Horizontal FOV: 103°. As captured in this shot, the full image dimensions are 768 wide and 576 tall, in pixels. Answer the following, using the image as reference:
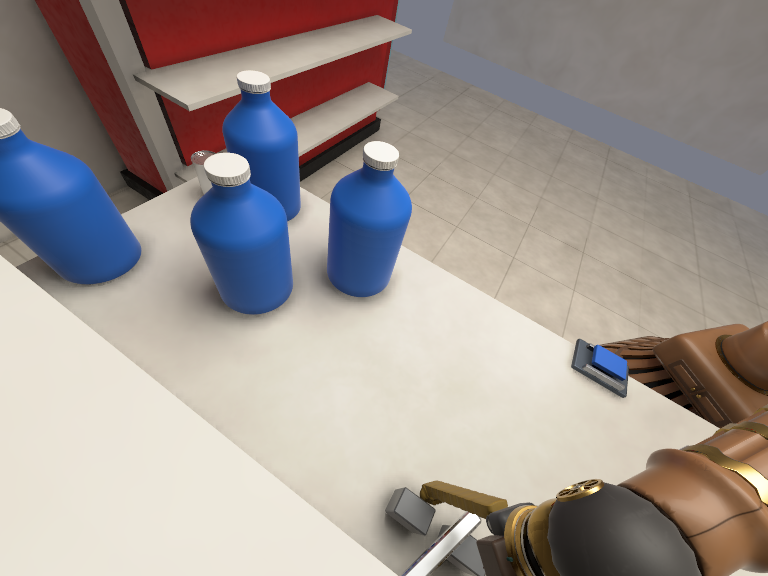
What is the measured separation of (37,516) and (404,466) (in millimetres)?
615

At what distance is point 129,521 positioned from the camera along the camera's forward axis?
0.227 ft

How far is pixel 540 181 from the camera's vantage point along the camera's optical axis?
284.4 centimetres

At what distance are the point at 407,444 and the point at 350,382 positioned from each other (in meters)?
0.170

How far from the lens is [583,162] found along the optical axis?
323.0 cm

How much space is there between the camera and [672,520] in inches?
9.09

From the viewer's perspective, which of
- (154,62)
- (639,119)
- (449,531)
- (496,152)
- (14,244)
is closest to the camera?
(449,531)

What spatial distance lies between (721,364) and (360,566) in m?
1.434

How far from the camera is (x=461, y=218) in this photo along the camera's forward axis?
2318mm

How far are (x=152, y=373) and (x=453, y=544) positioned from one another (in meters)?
0.620

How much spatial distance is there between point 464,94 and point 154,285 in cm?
407.7

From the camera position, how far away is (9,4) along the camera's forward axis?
1.194m

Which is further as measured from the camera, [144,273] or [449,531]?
[144,273]

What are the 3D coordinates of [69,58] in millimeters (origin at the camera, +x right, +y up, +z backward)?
(-1408, 1028, -1374)

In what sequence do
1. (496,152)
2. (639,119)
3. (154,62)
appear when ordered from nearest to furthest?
(154,62) < (496,152) < (639,119)

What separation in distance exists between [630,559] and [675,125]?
5792 millimetres

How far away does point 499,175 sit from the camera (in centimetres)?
277.4

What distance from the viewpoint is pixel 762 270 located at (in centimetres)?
265.6

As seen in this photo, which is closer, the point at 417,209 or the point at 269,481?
the point at 269,481

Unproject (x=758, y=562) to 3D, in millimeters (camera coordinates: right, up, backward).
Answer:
(268, -197, -220)

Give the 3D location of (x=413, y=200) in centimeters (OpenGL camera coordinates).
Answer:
(22.5, 66.7, -233.8)

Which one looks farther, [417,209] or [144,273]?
[417,209]

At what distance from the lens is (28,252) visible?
1536 millimetres
